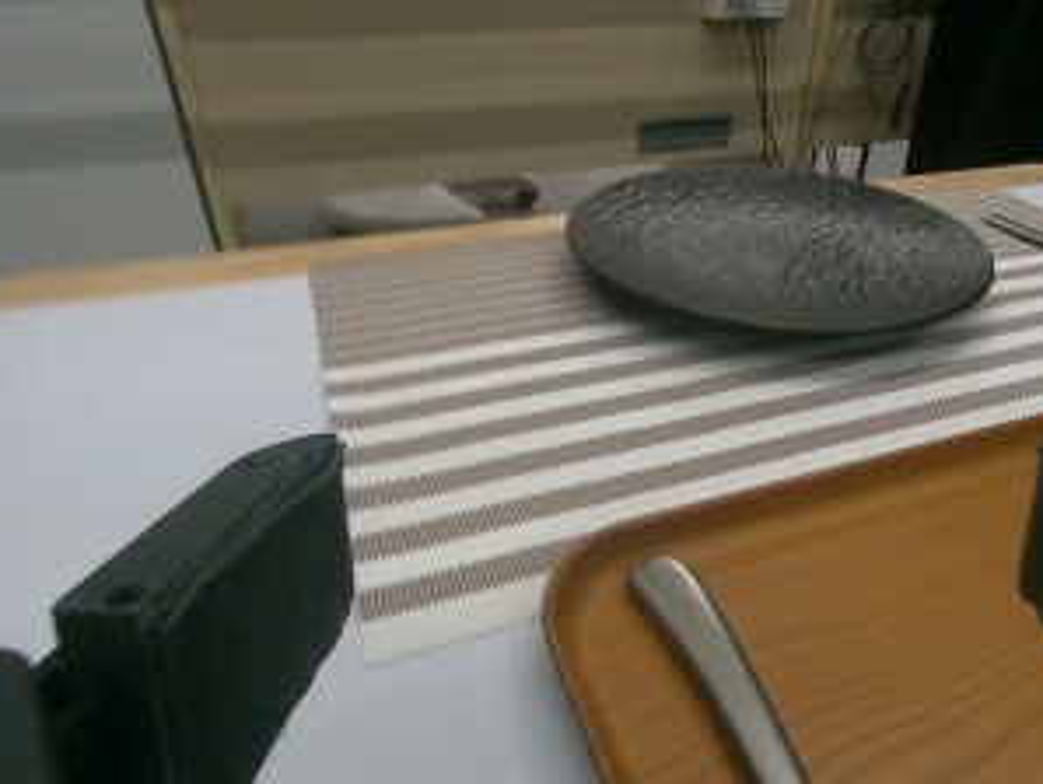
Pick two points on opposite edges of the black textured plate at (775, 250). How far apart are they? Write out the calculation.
Real size ≈ 19.9 cm
Edge pixels: (572, 224), (992, 276)
Size in the image = √((992 - 572)² + (276 - 224)²) = 423 px
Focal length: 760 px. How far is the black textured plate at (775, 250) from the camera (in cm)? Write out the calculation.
Distance from the camera = focal length × real size / size in the image = 760 × 19.9 / 423 = 35.8 cm
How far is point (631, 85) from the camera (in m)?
1.45
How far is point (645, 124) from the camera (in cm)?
150.0
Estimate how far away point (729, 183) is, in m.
0.45
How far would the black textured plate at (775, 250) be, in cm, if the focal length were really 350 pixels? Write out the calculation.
Distance from the camera = focal length × real size / size in the image = 350 × 19.9 / 423 = 16.5 cm
